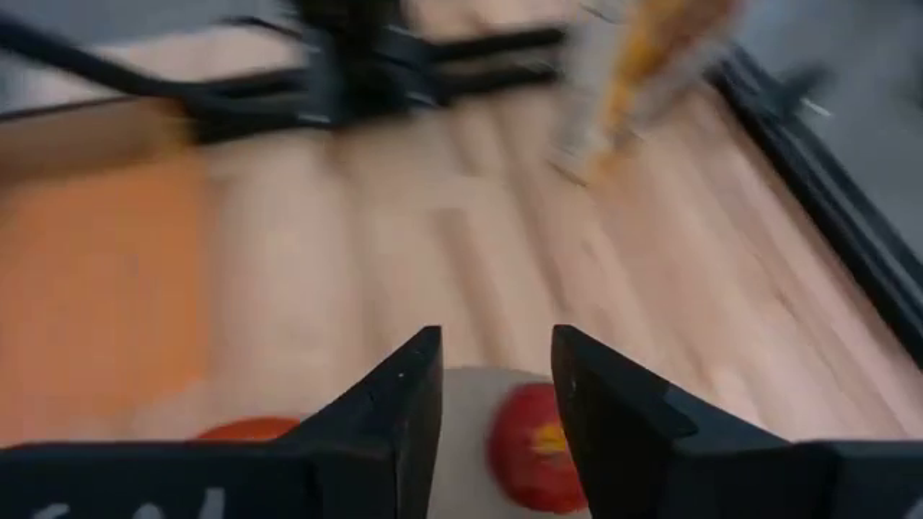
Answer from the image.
Question: In standard image coordinates, is the x value of the flat orange tray at pixel (87, 289) greater than half the image width?
Answer: no

Question: Which way, left or right, should the blurred yellow box at pixel (651, 65) be pushed, as seen from the camera, to bring it to the middle of the picture?
Answer: left

